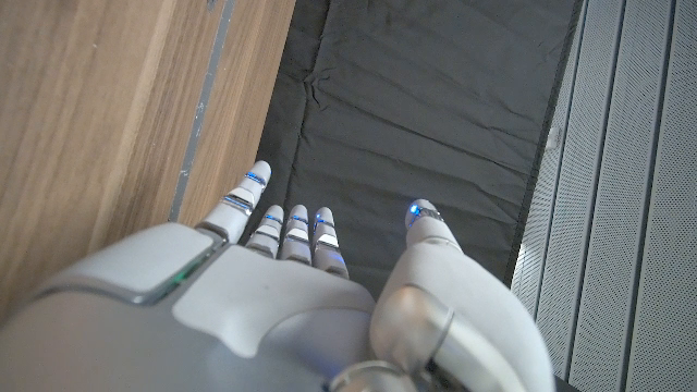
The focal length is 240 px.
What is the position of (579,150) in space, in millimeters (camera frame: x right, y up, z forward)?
(1264, 253, 1292)

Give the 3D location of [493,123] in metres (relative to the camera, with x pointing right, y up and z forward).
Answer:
(0.466, 0.225, 0.750)

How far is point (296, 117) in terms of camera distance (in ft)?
1.920

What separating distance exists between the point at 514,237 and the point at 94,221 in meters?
0.957

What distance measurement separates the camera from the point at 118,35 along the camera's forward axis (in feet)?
0.432

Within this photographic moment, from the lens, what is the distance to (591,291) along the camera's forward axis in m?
1.164

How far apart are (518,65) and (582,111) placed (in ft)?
2.998

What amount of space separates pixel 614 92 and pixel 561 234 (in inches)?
27.28

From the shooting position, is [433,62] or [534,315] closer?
[433,62]

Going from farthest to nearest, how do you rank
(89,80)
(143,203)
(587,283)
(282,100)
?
(587,283), (282,100), (143,203), (89,80)

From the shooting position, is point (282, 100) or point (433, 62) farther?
point (433, 62)

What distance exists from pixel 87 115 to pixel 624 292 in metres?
1.696

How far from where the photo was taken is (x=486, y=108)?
74.3cm

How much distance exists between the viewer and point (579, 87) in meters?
1.320

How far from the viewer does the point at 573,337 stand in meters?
1.194

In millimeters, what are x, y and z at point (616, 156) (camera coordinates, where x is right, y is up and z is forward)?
(1298, 201, 1148)

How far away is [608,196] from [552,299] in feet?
1.825

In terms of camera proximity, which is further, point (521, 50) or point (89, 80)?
point (521, 50)

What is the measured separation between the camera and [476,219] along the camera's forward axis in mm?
747

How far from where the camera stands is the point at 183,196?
0.242 meters

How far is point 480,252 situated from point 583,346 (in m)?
0.952

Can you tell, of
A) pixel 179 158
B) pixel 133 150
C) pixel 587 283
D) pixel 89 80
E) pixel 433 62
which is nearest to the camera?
pixel 89 80

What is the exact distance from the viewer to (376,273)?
0.666 m
